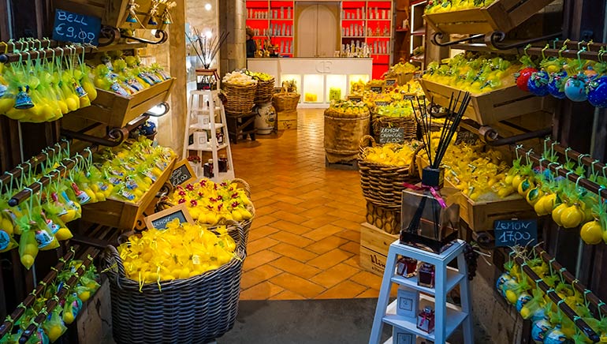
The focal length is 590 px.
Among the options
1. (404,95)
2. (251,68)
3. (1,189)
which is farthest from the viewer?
(251,68)

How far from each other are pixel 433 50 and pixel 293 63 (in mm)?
5186

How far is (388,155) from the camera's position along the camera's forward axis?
4098 millimetres

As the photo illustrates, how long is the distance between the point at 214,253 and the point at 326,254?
1.80 m

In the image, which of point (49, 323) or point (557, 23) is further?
point (557, 23)

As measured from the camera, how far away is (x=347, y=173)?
6988 millimetres

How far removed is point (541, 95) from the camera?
92.1 inches

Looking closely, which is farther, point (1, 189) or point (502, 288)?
point (502, 288)

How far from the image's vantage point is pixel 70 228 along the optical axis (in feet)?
9.45

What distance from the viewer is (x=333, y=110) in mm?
6941

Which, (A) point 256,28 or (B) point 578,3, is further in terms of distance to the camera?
(A) point 256,28

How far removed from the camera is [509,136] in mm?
2992

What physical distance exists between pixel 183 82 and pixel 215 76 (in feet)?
1.68

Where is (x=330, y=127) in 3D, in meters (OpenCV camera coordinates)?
(0.32, -0.53, 7.00)

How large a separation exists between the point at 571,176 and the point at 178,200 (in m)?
2.30

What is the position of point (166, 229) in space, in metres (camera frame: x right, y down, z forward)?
(-0.68, 0.29, 2.93)

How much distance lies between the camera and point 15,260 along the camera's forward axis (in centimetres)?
223

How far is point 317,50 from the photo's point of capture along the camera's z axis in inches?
605

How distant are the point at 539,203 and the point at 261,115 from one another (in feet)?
24.3

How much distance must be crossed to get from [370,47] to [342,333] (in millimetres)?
12072

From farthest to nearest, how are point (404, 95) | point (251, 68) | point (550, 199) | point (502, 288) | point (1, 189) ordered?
point (251, 68)
point (404, 95)
point (502, 288)
point (550, 199)
point (1, 189)

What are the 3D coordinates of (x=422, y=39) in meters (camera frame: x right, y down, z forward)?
(2.08, -2.32, 10.40)

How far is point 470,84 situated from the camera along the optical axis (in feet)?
9.74
